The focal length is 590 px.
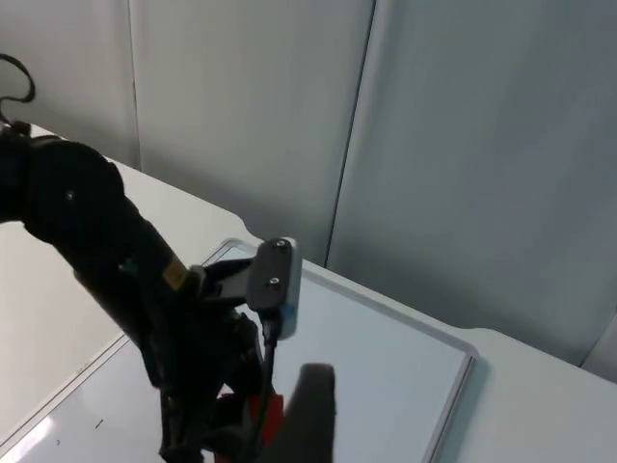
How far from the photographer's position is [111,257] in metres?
0.33

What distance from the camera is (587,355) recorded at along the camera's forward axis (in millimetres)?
797

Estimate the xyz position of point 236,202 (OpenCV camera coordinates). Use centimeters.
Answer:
(-11.9, -7.8, 98.6)

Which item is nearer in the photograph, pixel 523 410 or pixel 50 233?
pixel 50 233

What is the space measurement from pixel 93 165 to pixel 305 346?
465 millimetres

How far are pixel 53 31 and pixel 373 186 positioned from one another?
602 millimetres

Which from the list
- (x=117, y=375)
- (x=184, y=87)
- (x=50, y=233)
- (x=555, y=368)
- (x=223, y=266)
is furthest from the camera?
(x=184, y=87)

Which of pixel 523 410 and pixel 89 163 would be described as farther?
pixel 523 410

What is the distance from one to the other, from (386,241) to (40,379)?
48.8cm

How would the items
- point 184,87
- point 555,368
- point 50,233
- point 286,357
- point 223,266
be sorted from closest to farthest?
point 50,233 < point 223,266 < point 286,357 < point 555,368 < point 184,87

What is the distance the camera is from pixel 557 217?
715 mm

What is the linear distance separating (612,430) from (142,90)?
827 mm

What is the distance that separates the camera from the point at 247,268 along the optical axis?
39.8 cm

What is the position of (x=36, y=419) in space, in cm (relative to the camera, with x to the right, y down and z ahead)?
(-28.3, 17.8, 61.8)

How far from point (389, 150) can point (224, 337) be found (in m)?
0.47

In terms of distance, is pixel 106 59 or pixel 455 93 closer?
pixel 455 93

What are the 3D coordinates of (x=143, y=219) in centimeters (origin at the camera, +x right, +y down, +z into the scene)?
(-9.7, -1.7, 34.7)

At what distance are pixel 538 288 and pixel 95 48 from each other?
768mm

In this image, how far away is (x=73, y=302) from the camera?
2.470 feet

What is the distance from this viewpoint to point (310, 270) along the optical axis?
0.85 meters

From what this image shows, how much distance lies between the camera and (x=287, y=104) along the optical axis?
2.720 feet

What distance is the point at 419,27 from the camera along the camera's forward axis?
0.68 metres

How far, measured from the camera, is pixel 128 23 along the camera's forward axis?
899 millimetres
